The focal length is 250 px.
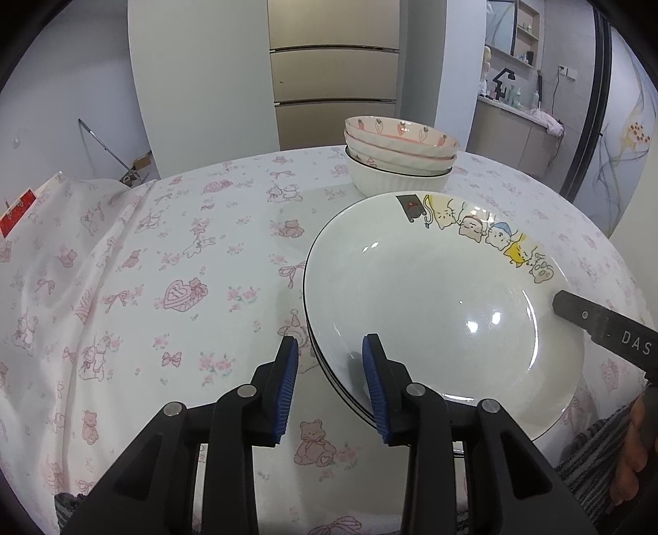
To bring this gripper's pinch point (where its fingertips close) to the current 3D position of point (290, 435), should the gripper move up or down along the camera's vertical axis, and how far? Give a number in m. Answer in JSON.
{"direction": "down", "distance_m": 0.059}

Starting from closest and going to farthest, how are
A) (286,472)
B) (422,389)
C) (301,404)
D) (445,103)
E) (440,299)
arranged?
1. (422,389)
2. (286,472)
3. (301,404)
4. (440,299)
5. (445,103)

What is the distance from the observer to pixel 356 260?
18.5 centimetres

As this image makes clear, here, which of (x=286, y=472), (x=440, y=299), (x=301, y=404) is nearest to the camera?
(x=286, y=472)

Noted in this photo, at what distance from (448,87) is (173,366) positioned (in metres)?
1.41

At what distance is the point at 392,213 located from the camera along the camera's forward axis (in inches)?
8.03

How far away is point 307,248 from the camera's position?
0.771ft

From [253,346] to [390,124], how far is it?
29.2 cm

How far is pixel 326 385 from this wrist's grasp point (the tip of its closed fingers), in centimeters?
4.0

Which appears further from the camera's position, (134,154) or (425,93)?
(134,154)

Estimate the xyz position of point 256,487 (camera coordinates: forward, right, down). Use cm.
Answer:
(10.6, -4.2, 12.3)

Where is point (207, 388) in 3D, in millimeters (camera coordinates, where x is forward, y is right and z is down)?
(146, -83, 75)

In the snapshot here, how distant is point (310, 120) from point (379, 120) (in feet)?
2.69

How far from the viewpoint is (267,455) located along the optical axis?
0.12m

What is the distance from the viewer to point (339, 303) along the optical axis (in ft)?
0.52

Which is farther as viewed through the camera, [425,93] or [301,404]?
[425,93]

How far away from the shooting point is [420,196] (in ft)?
0.67

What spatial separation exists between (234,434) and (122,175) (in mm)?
3390

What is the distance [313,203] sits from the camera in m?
0.28

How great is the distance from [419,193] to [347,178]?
148 mm

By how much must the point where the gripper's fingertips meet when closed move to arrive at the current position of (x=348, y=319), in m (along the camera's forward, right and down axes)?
(0.025, 0.012, -0.009)

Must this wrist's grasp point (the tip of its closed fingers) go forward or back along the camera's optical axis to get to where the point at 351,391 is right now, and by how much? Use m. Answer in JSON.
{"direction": "back", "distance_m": 0.028}

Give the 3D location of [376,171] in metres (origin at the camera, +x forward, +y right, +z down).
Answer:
(0.216, 0.045, -0.098)

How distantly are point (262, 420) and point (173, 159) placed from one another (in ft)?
6.10

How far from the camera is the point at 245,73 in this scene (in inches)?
41.11

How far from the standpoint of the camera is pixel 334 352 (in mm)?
124

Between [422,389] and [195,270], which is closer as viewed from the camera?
[422,389]
